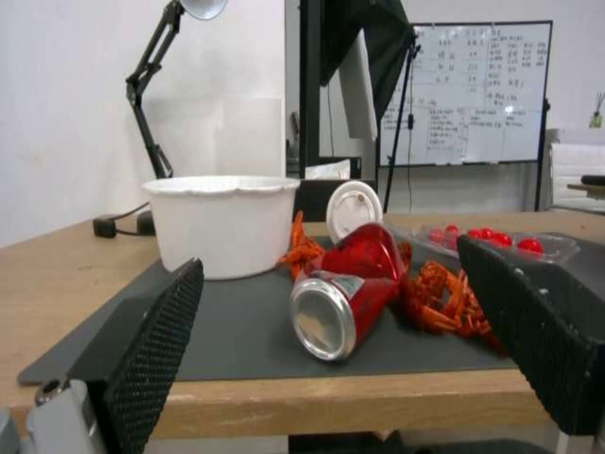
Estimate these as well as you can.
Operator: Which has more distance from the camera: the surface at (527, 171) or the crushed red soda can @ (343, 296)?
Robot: The surface at (527, 171).
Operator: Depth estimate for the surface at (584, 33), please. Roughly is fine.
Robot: 251 centimeters.
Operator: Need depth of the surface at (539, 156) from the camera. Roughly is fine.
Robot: 263 centimeters.
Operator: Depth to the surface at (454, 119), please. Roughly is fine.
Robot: 259 centimeters.
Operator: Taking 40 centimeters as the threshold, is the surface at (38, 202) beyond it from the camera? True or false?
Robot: True.
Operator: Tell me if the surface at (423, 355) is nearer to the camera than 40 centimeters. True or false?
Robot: True.
